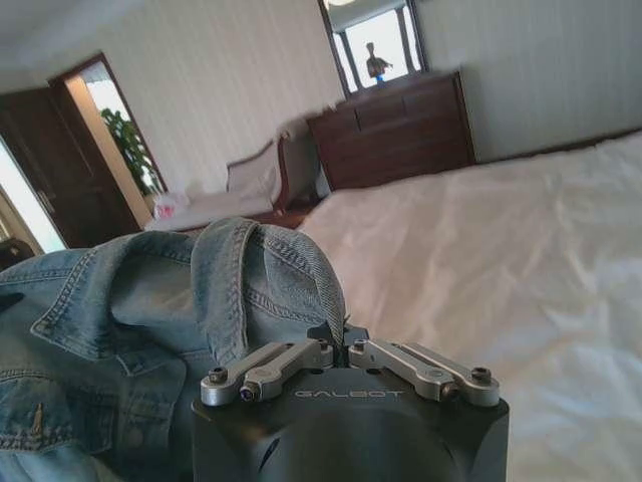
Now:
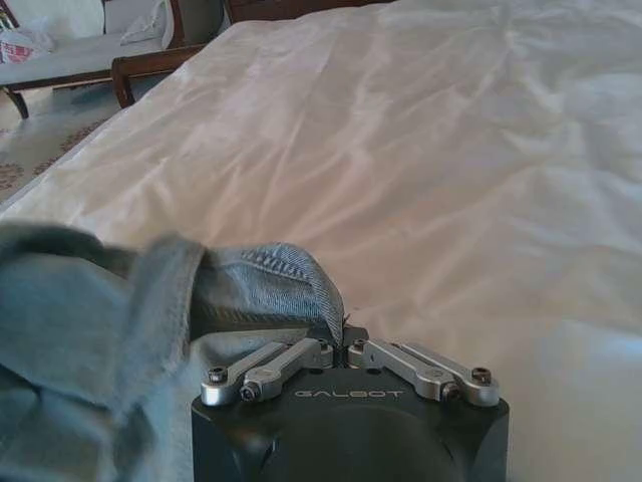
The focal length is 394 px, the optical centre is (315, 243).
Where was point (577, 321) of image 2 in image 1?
out of view
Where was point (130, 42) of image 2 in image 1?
[247, 198]
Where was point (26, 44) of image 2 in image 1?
[171, 204]
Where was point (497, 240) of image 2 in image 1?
[535, 408]
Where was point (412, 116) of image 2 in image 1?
[472, 293]
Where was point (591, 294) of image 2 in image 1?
[610, 462]
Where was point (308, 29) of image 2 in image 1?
[390, 202]
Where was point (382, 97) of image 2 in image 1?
[449, 273]
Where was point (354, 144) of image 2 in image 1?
[426, 317]
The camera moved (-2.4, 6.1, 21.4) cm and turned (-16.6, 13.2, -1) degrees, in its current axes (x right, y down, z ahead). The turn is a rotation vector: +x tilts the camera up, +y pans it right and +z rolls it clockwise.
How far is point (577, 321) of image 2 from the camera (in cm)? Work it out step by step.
In image 1: out of view, so can't triangulate
Estimated depth ~ 30.7 cm
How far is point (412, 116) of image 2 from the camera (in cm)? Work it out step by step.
In image 1: (472, 293)
Lens distortion: small
With the camera's turn undone = (472, 293) rotated by (16.6, -13.2, 1) degrees = (374, 180)
Shift in y = 180 - 116 = 64 px
Pixels from centre = 180 - 243 = -63 px
Depth = (focal length * move down - pixels from centre * move ahead) / shift = (394 * 6.1 - (-63) * 21.4) / 64 = (2403.4 - (-1348.2)) / 64 = 3751.6 / 64 = 58.6 cm
